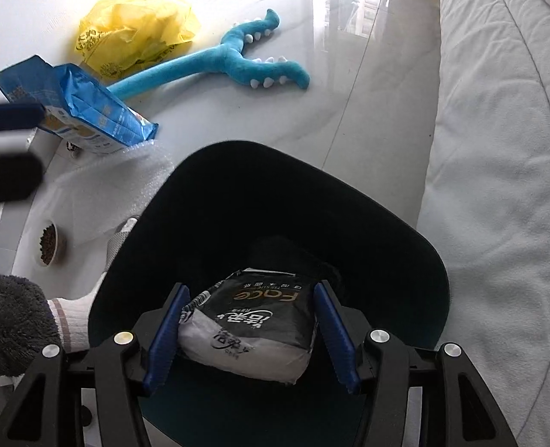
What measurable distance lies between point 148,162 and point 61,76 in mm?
275

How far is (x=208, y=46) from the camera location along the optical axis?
555mm

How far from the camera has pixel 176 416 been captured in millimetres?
159

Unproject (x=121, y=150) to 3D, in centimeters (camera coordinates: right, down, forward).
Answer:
(-29.4, -14.1, 43.4)

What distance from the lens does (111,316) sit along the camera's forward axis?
0.577 ft

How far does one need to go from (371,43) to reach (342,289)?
0.586 metres

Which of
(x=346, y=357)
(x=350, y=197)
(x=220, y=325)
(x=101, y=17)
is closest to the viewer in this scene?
(x=346, y=357)

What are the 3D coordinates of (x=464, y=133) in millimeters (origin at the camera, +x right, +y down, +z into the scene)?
(173, -78, 183)

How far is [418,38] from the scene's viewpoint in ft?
1.698

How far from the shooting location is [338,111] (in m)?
0.487

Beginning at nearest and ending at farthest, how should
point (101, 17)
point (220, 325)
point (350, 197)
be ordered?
point (220, 325) < point (350, 197) < point (101, 17)

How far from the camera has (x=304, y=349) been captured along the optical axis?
0.088 meters

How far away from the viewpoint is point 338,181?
0.164 metres

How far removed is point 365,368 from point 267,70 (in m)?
0.545

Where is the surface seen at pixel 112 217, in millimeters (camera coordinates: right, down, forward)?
(-337, -10, 477)

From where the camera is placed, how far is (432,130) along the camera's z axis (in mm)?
462

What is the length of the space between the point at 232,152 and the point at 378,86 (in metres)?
0.477

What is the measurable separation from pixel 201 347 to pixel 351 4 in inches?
34.51

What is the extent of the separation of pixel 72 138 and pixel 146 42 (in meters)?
0.303

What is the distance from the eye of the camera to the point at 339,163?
0.466 meters

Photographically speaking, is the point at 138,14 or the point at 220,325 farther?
the point at 138,14

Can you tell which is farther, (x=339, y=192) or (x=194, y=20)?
(x=194, y=20)

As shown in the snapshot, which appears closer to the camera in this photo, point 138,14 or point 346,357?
point 346,357
